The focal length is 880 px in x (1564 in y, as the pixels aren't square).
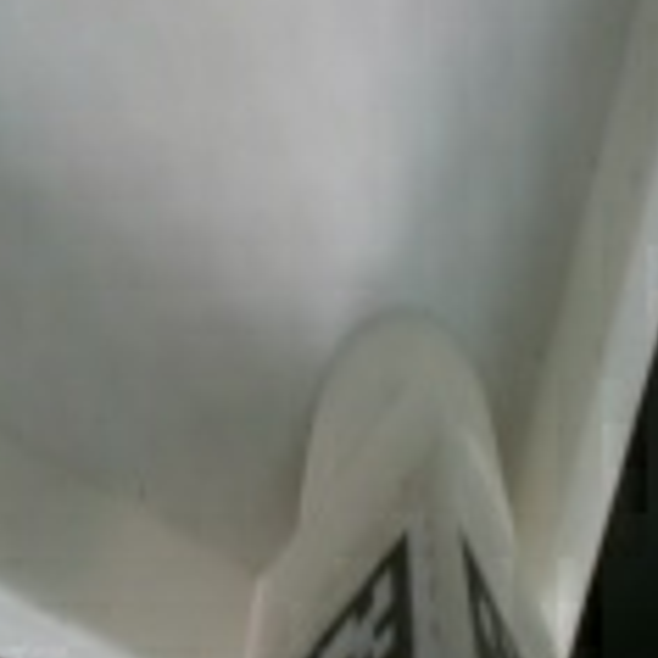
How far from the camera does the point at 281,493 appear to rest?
0.156 meters

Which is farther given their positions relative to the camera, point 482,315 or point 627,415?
point 482,315

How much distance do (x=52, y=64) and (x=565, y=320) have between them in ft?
0.283

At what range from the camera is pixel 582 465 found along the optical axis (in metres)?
0.126

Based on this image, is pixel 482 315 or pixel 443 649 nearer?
pixel 443 649

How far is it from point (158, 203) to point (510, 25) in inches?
2.34

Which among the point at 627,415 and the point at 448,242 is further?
the point at 448,242

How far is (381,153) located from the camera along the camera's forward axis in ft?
0.477

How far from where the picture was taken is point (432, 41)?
0.466ft

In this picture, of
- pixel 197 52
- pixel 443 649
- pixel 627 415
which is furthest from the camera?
pixel 197 52

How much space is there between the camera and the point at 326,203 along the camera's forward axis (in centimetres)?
14.7

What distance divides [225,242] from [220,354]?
11mm

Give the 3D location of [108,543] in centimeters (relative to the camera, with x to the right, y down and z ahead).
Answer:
(-3.7, 2.1, 15.5)

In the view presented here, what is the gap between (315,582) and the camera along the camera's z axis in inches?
4.58

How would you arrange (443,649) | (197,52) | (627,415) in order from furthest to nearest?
(197,52) > (627,415) > (443,649)

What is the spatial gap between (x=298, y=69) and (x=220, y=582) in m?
0.052

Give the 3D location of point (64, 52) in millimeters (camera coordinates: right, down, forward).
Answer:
(-41, -24, 145)

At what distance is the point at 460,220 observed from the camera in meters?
0.147

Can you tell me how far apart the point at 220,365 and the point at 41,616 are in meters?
0.035

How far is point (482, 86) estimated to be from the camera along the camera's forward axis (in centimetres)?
14.3

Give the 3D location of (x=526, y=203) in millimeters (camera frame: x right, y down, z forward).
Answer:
(33, -12, 146)

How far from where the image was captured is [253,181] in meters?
0.147

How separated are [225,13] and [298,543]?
4.9 cm
